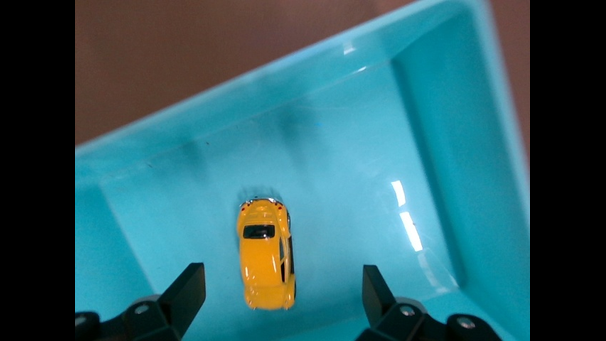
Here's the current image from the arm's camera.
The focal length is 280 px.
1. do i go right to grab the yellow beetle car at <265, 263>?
no
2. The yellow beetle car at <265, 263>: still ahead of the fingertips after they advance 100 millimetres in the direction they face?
no
